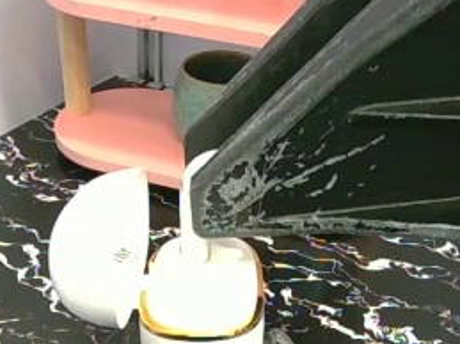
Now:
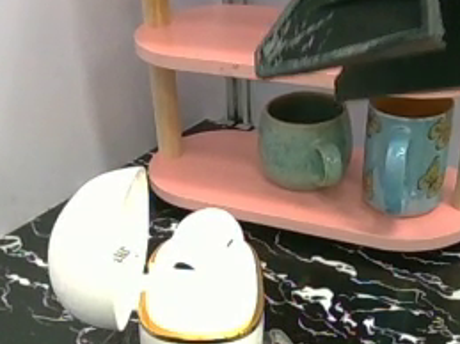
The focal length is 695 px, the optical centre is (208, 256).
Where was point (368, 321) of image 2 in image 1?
[286, 292]
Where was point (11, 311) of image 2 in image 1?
out of view
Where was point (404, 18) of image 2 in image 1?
moved
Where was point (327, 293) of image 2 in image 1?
hidden
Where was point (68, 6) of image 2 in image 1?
out of view
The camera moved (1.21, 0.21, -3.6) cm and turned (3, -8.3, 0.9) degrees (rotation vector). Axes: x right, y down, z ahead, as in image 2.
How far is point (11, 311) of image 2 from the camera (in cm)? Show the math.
Match in image 1: out of view, so can't triangulate
Depth ≈ 69.5 cm
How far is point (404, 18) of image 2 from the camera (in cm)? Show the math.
Match in image 1: it moved, so can't triangulate
Depth ≈ 24.5 cm
